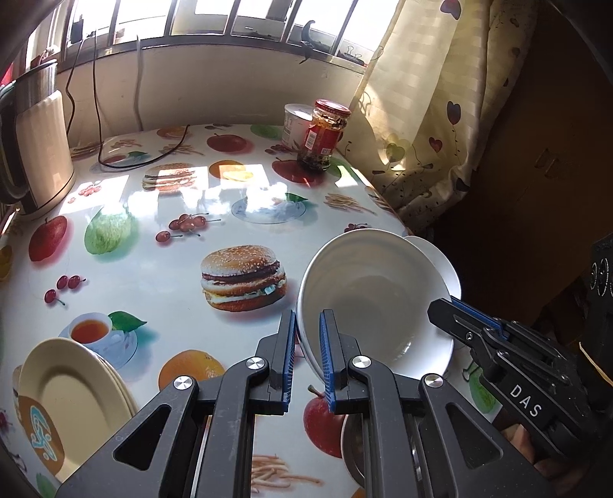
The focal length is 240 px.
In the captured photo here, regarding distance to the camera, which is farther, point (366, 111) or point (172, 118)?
point (366, 111)

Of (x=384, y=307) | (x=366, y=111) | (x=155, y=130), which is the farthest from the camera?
(x=366, y=111)

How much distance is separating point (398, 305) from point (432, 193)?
541 mm

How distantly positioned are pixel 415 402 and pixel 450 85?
67.1 cm

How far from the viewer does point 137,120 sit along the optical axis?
0.38m

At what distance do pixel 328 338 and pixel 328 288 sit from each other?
0.06m

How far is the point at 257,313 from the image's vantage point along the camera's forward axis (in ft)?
0.76

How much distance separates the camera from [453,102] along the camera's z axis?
40.8 cm

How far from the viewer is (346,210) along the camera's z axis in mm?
385

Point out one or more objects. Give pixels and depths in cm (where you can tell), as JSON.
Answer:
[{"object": "white tub", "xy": [295, 123], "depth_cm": 41.6}, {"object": "red-lidded jar", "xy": [323, 134], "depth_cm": 36.8}, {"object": "table", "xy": [160, 276], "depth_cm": 21.9}, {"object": "kettle", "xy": [34, 144]}, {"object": "large white bowl", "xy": [368, 295], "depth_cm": 15.7}, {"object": "cable", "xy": [126, 167]}]

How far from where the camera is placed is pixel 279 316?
0.24 m

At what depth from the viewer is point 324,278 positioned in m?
0.14

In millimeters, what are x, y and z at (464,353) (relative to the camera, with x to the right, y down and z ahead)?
(240, 145, 270)

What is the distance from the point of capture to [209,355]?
0.19 meters

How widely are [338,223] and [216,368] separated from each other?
0.866 ft

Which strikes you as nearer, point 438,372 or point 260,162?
point 438,372

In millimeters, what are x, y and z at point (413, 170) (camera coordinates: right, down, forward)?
(294, -234, 558)

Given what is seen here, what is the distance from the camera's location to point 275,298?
248mm
